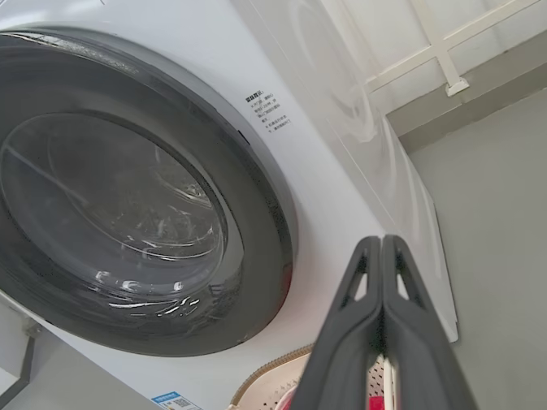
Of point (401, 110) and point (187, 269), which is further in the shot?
point (401, 110)

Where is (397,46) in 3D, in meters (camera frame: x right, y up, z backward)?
(0.370, 0.490, -1.156)

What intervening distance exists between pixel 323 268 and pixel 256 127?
0.214m

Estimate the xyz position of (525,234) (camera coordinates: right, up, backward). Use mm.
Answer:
(464, -58, -669)

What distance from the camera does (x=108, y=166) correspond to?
581 millimetres

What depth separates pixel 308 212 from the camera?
0.502 metres

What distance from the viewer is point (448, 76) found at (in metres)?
1.078

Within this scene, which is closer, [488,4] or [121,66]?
[121,66]

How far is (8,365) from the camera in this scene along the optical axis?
175.3cm

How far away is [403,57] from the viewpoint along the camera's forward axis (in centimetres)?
115.8

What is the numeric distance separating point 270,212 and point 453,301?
1.209ft

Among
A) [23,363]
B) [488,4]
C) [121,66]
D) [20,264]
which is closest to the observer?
[121,66]

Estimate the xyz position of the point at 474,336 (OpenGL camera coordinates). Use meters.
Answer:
(0.311, -0.211, -0.587)

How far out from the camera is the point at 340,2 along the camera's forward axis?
110.4 centimetres

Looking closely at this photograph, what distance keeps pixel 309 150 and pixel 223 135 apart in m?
0.096

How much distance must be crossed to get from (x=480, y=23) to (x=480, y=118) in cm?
27.4

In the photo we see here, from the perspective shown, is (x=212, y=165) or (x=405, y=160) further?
(x=405, y=160)

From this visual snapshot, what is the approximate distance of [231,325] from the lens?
58.8cm

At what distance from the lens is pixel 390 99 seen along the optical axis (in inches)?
48.78

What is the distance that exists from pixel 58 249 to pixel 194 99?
0.375 m

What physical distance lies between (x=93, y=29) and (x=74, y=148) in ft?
0.592

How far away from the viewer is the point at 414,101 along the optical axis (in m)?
1.218

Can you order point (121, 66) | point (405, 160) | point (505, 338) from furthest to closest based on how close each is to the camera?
1. point (405, 160)
2. point (505, 338)
3. point (121, 66)
